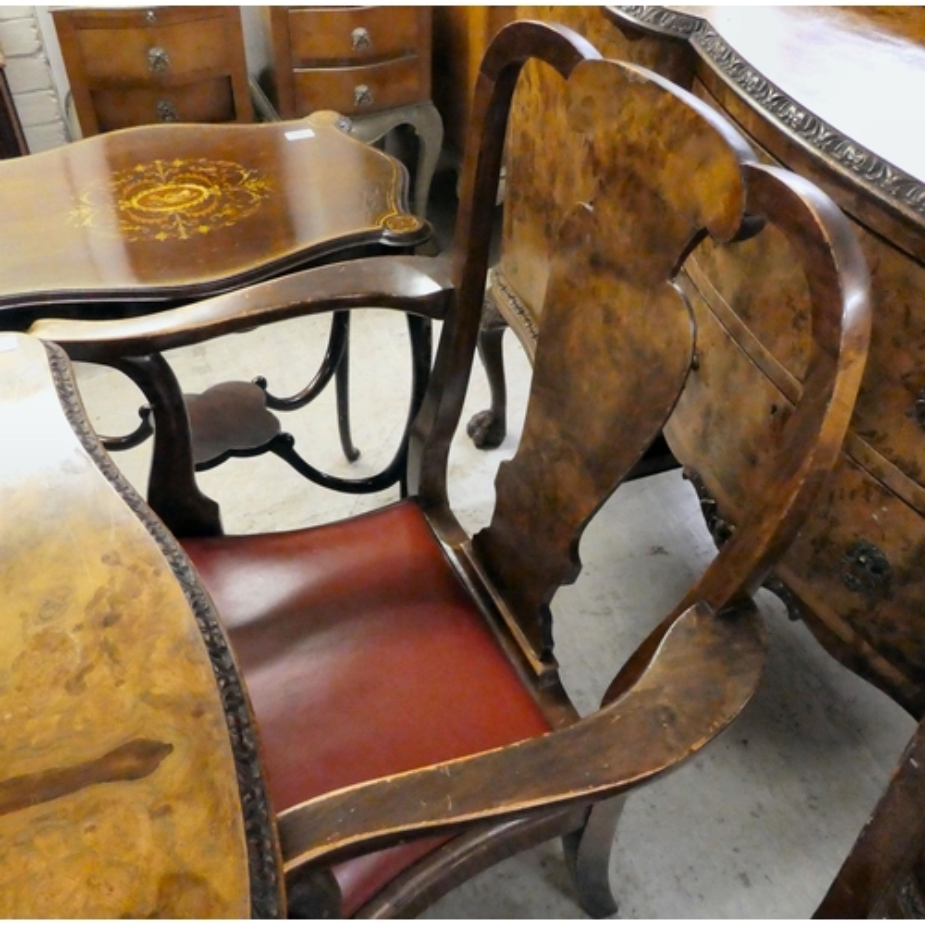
Does the chair arm at x=555, y=757 sit beyond the 0.7 m mark from the camera? True or false?
Answer: true
The spot at x=108, y=528 — depth? No need to be exact. Answer in a sentence.
Answer: The distance from the camera to the spot at x=108, y=528 is 1.1 m.
Identify whichever of the red vinyl upholstery and the chest of drawers at x=348, y=58 lies farther from the camera. Answer in a sentence.
Answer: Of the red vinyl upholstery and the chest of drawers at x=348, y=58, the one sitting further away is the chest of drawers.
Give me the direct distance from the spot at x=648, y=139 to the red vinyl upholstery at x=361, y=661. No need to be exact. Answer in a sentence.
Answer: Taking depth into account, the spot at x=648, y=139 and the red vinyl upholstery at x=361, y=661 are 0.6 m apart.
What's the distance from my viewpoint to the marquetry inlay oval? No need to be exact. Answer in a sentence.
Answer: The range from the camera to the marquetry inlay oval is 1.8 m.
how far away is the spot at x=648, y=139 from the camera in this shot
No need to be exact. Tell me briefly.
Answer: The depth of the spot at x=648, y=139 is 1.1 m.
what's the real distance the chair arm at x=555, y=757 to the marquetry inlay oval at x=172, y=198
No need to be exact. Answer in a sentence.
Answer: The segment joining the chair arm at x=555, y=757 and the marquetry inlay oval at x=172, y=198 has a length of 1.1 m.
Work out how far the spot at x=787, y=332 is from the camera's viewpoint. No need to be exact. Answer in a sentence.
Answer: The spot at x=787, y=332 lies at roughly 1.3 m from the camera.
